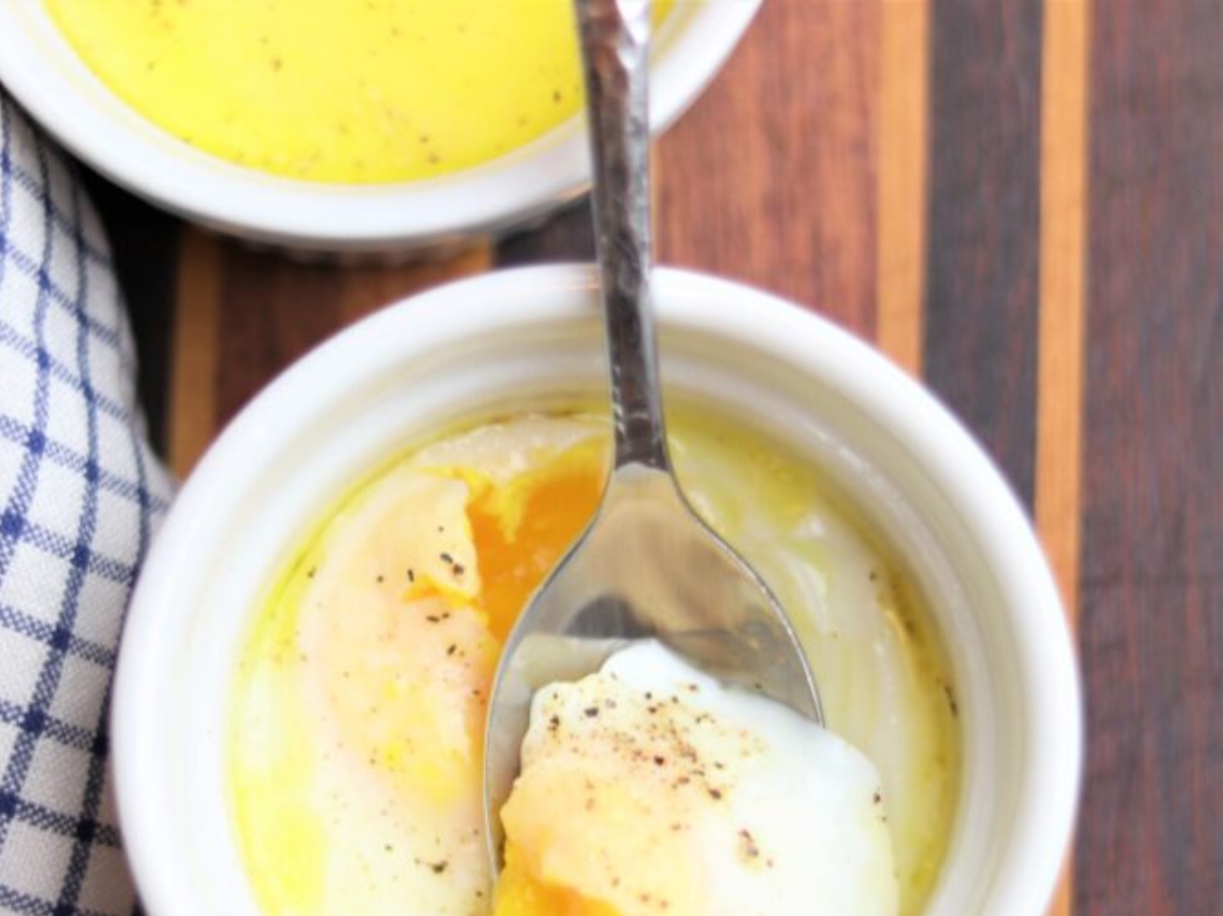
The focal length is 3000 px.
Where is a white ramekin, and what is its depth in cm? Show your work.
Location: (517, 371)
Edge pixels: (121, 685), (1077, 759)
Apparent size = √((1077 - 121)² + (759 - 685)²) = 959 px
True size ≈ 9.4 cm
Distance from the camera = focal length · true size / apparent size = 3000 · 9.4 / 959 = 29.4 cm
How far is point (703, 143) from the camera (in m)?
0.333
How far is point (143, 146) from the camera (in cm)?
30.9
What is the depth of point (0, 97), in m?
0.315
